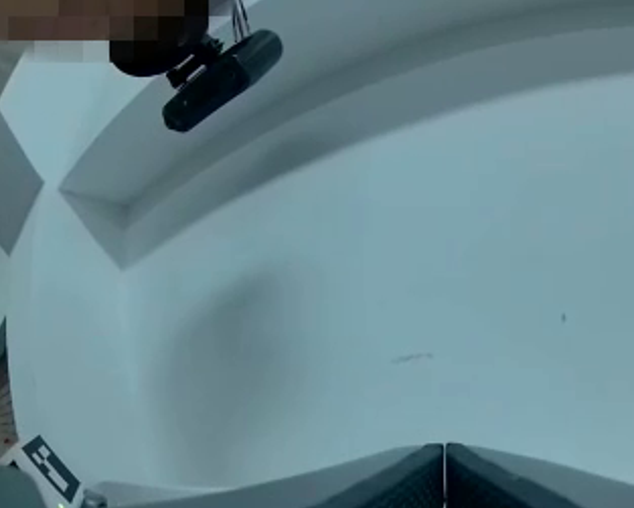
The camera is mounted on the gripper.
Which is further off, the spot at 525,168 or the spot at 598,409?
The spot at 525,168

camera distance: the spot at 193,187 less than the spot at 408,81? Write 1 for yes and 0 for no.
0

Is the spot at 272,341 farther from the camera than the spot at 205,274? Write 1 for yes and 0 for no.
0

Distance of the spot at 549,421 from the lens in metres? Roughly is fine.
Roughly 0.21 m

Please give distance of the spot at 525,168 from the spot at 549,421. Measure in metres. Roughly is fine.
Roughly 0.28 m

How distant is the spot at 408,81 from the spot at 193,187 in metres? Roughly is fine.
Roughly 0.39 m

